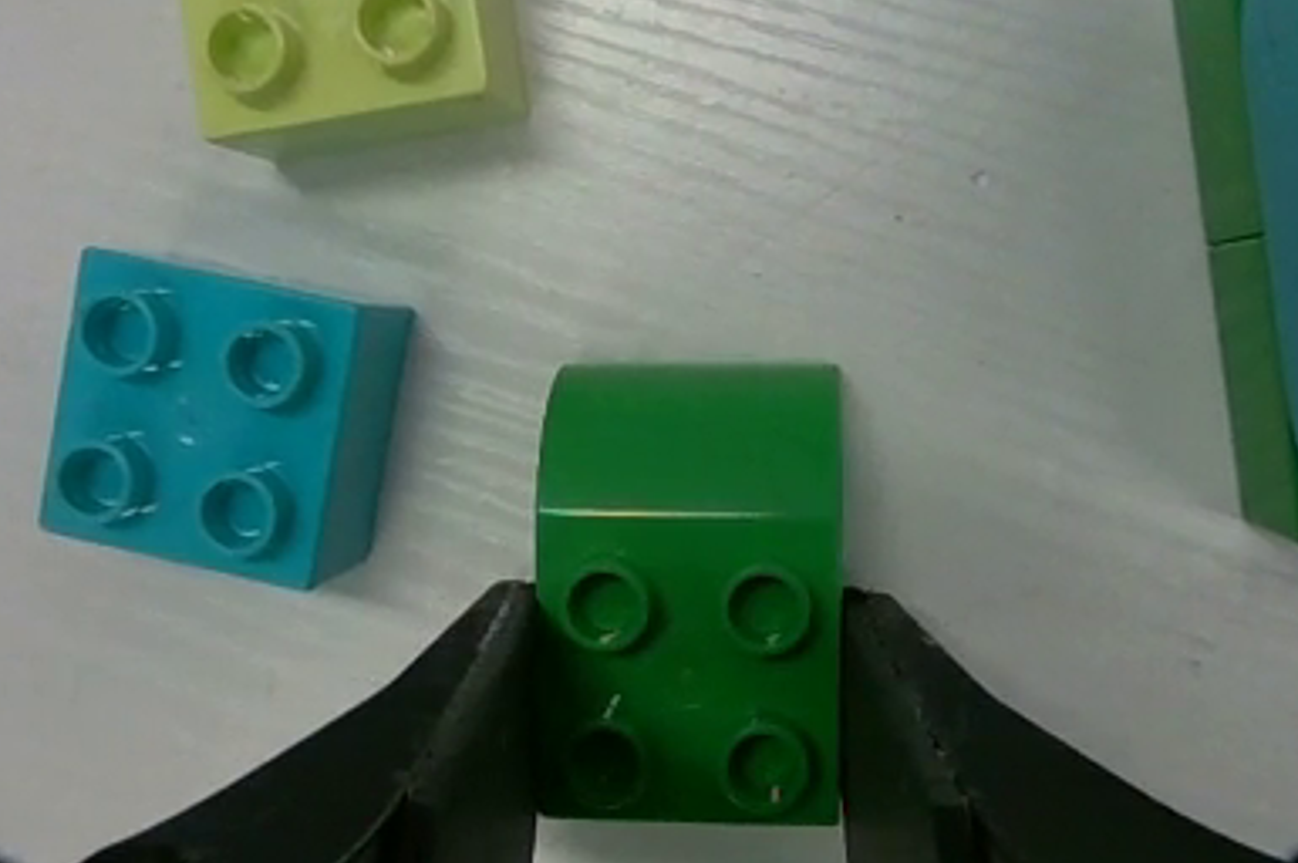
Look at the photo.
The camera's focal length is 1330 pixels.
Operator: If the cyan lego seen at [230, 416] tows the green lego seen at [689, 588] behind it, which way is the pair heading in the image, left or right?
Robot: left
Operator: Someone told to hand over the right one of the green lego seen at [689, 588] and the cyan lego seen at [230, 416], as seen in this photo, gives the green lego seen at [689, 588]. Was that wrong?
Robot: no
Operator: In standard image coordinates, where y grows downward, which of the cyan lego seen at [230, 416] or the green lego seen at [689, 588] has the larger y value?
Robot: the green lego
